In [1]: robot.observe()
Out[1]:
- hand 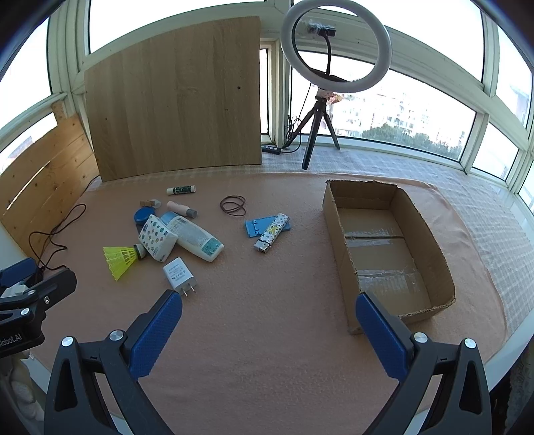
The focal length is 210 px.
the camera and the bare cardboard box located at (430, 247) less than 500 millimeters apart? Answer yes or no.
yes
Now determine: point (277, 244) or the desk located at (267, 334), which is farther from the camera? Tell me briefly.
Point (277, 244) is deeper.
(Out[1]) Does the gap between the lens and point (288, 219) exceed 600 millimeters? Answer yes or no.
no
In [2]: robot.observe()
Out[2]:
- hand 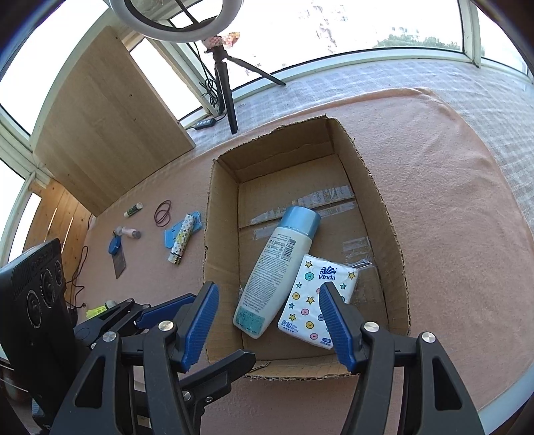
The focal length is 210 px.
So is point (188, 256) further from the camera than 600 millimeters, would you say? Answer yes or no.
no
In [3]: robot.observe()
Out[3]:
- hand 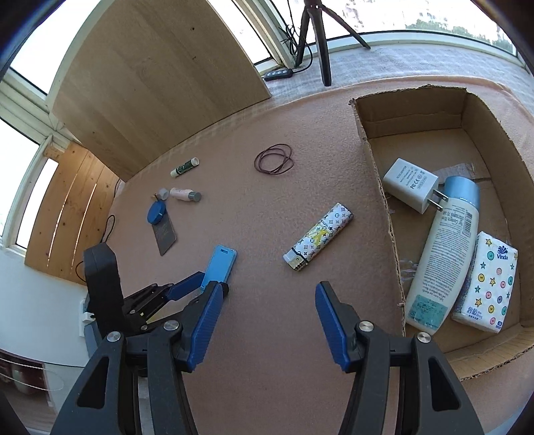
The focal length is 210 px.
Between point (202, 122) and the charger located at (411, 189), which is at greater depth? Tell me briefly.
That would be point (202, 122).
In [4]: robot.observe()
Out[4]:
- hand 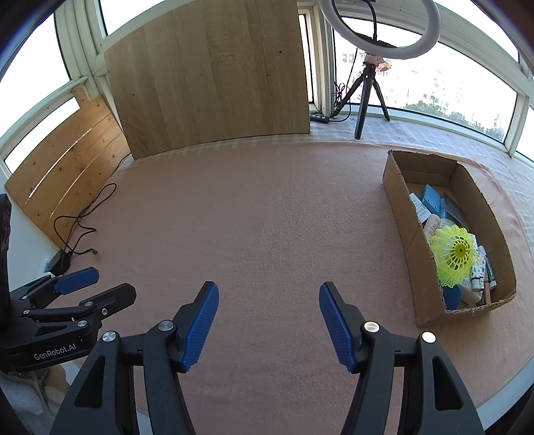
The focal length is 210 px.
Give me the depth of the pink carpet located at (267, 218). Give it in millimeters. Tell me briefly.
The camera is 308 millimeters from the pink carpet located at (267, 218).
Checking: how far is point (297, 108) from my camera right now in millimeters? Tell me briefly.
410 millimeters from the camera.
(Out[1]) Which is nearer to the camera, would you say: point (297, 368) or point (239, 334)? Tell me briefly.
That would be point (297, 368).
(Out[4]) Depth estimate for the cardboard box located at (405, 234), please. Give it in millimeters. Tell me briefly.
230 millimeters or so.
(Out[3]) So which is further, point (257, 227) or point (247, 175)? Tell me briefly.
Point (247, 175) is further away.
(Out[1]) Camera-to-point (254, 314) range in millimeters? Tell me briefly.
262 millimeters or so.
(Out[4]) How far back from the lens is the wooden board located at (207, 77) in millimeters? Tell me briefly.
371 millimeters.
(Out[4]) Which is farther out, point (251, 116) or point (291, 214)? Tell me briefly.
The more distant is point (251, 116).
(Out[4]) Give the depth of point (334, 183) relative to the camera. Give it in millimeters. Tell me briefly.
Point (334, 183) sits about 331 millimeters away.
